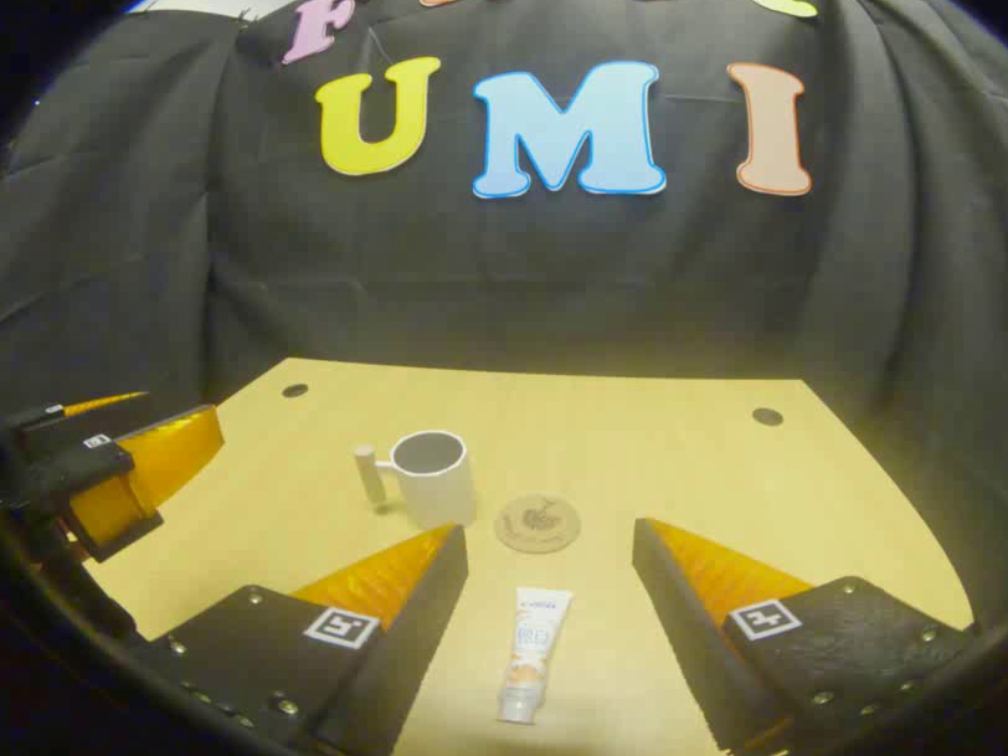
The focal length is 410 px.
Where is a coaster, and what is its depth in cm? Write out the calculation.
Location: (538, 519)
Endpoints: (495, 524), (579, 524)
Apparent size = 579 - 495 = 84 px
Physical size ≈ 7.5 cm
Depth = focal length * physical size / apparent size = 410 * 7.5 / 84 = 36.6 cm
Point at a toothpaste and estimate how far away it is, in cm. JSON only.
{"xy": [543, 603], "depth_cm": 26.2}
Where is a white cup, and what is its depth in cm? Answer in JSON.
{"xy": [438, 492], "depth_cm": 31.1}
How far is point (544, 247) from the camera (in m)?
0.66
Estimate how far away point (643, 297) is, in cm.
66.3
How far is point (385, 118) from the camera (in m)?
0.61
